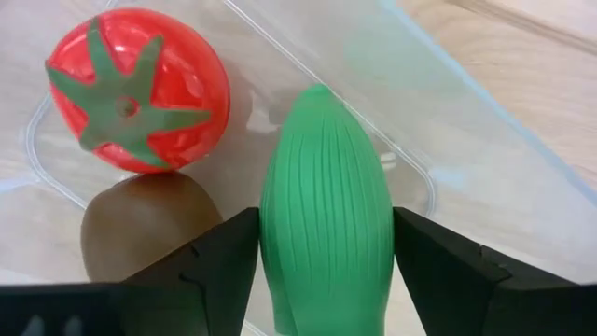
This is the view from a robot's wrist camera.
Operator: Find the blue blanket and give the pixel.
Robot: not in view
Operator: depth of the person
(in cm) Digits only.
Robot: not in frame
Operator: How far would I have to move to get from the red tomato ball seen at (135, 89) to the spot at (264, 52) in a straight line in cm? Digits only.
Robot: 5.9
Operator: Where in the image can you see the brown kiwi ball?
Robot: (140, 224)
